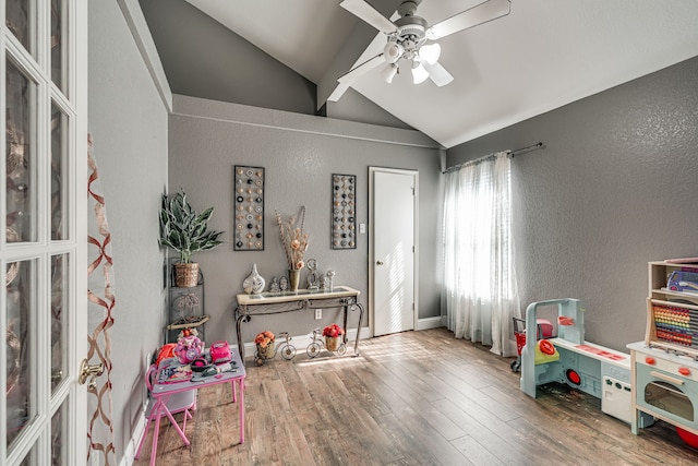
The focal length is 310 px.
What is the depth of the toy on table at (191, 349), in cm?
212.3
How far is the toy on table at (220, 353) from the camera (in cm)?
212.9
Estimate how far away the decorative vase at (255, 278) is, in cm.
329.3
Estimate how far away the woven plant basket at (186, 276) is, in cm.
288.9
